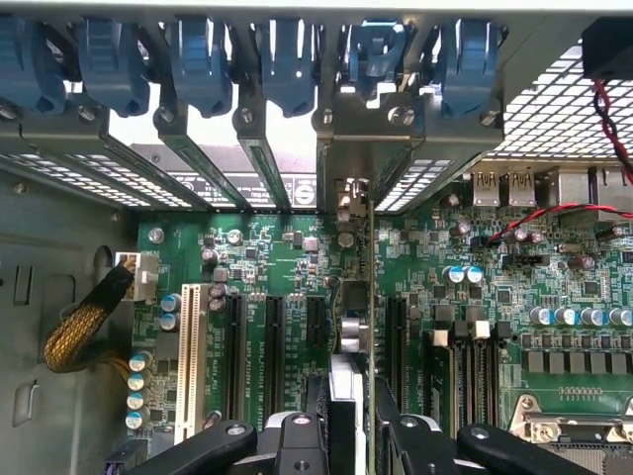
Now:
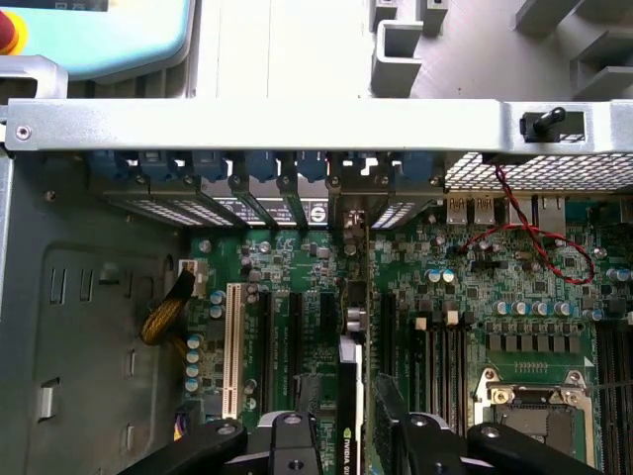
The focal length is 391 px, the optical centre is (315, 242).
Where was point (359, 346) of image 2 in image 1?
[358, 376]
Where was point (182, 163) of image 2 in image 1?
[76, 88]
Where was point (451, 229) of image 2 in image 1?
[476, 214]
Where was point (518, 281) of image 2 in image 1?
[563, 281]
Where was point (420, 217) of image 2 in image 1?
[437, 198]
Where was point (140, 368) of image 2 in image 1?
[50, 405]
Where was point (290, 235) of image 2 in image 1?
[268, 220]
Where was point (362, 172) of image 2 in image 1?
[370, 104]
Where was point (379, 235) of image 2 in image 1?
[384, 221]
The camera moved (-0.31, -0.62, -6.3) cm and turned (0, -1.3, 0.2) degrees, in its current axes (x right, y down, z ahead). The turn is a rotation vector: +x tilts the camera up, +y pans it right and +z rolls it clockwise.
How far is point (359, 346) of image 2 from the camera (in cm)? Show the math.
Same point in image 1: (358, 376)
Lens distortion: small
With the camera's turn undone = (358, 376) rotated by (0, 1.3, -0.2) degrees = (367, 376)
Shift in y = 376 - 346 = 30 px
Pixels from centre = 376 - 242 = 134 px
Depth = (focal length × move down - pixels from centre × move ahead) / shift = (391 × (-0.62) - 134 × (-6.3)) / 30 = (-242.42 - (-844.2)) / 30 = 601.78 / 30 = 20.1 cm
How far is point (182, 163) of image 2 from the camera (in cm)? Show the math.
Same point in image 1: (76, 88)
Lens distortion: small
With the camera's turn undone = (76, 88) rotated by (0, 1.3, -0.2) degrees = (87, 91)
Shift in x = 87 - 182 = -95 px
Pixels from centre = 87 - 315 = -228 px
Depth = (focal length × move right - pixels from centre × move ahead) / shift = (391 × (-0.31) - (-228) × (-6.3)) / (-95) = (-121.21 - 1436.4) / (-95) = -1557.61 / (-95) = 16.4 cm
